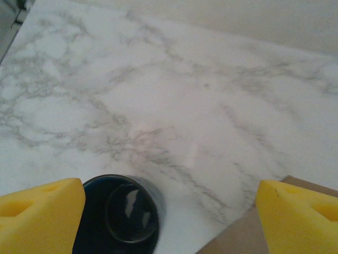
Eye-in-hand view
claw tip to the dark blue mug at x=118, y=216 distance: 192 millimeters
